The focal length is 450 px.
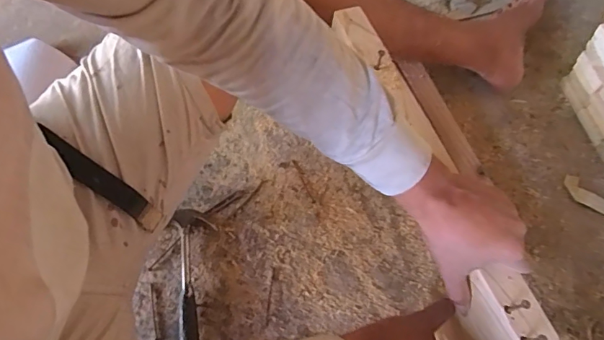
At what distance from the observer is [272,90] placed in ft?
1.163

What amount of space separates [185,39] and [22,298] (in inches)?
7.72

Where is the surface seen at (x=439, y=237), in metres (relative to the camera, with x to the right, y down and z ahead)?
(0.127, 0.063, 0.419)

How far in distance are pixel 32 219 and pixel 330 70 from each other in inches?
9.23

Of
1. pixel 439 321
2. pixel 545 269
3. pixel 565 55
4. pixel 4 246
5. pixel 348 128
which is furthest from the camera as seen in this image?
pixel 565 55

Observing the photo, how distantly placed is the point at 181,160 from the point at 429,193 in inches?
10.86

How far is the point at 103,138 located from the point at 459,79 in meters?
0.630

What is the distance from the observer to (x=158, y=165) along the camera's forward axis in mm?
486

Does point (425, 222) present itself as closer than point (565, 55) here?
Yes

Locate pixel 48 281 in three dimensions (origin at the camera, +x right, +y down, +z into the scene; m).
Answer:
(-0.161, 0.071, 0.285)

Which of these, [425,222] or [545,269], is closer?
[425,222]

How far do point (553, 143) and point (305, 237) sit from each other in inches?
17.75

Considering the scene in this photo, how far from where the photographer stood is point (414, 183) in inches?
15.63

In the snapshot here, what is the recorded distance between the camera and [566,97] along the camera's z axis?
79.8 centimetres

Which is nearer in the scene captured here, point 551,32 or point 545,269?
point 545,269

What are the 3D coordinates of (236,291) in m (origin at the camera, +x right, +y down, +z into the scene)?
(-0.100, 0.185, 0.680)

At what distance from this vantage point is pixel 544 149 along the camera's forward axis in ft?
2.531

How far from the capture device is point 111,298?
433 millimetres

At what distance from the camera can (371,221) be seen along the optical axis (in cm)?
71.9

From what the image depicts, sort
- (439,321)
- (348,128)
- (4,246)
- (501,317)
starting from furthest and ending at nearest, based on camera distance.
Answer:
(439,321), (501,317), (348,128), (4,246)

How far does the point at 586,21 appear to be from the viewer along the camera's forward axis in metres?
0.864

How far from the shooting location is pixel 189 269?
0.687 m

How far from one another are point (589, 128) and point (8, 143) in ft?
2.678
